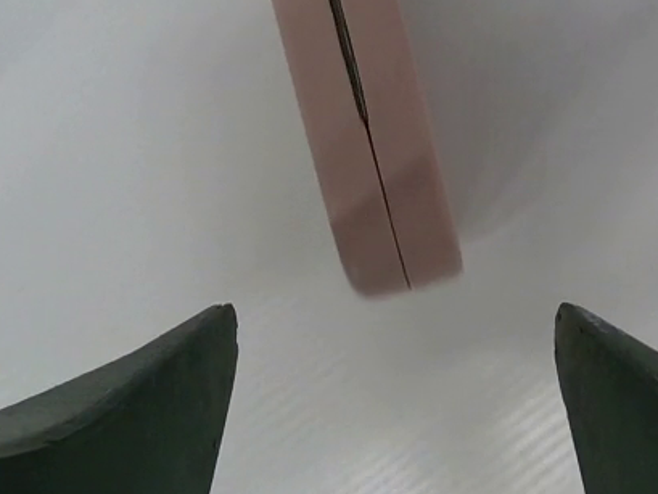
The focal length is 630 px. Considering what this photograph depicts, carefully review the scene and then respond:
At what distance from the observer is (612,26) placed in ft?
0.661

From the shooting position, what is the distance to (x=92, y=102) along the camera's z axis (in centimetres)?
24.1

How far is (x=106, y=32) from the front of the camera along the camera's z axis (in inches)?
9.38

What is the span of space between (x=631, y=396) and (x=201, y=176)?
17.5 cm

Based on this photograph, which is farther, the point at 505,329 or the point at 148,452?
the point at 505,329

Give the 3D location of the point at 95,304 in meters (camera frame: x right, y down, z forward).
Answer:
(-0.086, 0.022, 0.245)

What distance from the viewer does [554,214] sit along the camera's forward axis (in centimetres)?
20.8

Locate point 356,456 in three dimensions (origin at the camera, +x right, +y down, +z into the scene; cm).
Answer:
(1.0, 7.5, 22.7)

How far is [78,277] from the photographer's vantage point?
24.6 centimetres

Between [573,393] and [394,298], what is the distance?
0.099 metres

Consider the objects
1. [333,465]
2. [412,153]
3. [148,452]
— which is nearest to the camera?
[148,452]

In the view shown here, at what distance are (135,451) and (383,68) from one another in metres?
0.101

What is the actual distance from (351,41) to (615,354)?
9.5 centimetres

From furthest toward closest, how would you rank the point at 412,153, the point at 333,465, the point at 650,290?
the point at 333,465, the point at 650,290, the point at 412,153

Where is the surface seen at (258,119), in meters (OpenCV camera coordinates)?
(-0.025, -0.045, 0.228)

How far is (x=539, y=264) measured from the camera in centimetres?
21.0

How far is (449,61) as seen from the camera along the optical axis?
0.213 metres

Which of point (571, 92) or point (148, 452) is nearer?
point (148, 452)

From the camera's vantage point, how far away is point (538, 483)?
8.40 inches

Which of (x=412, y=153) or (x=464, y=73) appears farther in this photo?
(x=464, y=73)

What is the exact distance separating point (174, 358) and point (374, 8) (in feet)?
0.306

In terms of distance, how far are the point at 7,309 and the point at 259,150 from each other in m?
0.116

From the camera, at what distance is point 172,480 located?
4.37 inches
